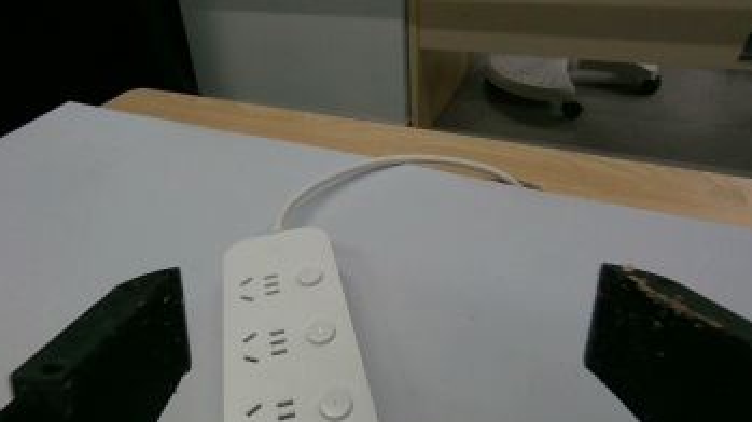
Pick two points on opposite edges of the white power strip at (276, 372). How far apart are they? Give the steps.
True span ≈ 6.8 cm
Opposite edges: (225, 373), (365, 372)
Span in the image = √((365 - 225)² + (373 - 372)²) = 140 px
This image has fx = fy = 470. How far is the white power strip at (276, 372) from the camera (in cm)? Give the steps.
Distance = focal length · true span / span in the image = 470 · 6.8 / 140 = 22.8 cm
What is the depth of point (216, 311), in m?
0.302
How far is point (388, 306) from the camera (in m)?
0.290
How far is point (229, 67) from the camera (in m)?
1.753
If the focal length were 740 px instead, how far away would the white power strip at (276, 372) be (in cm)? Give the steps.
Distance = focal length · true span / span in the image = 740 · 6.8 / 140 = 35.9 cm
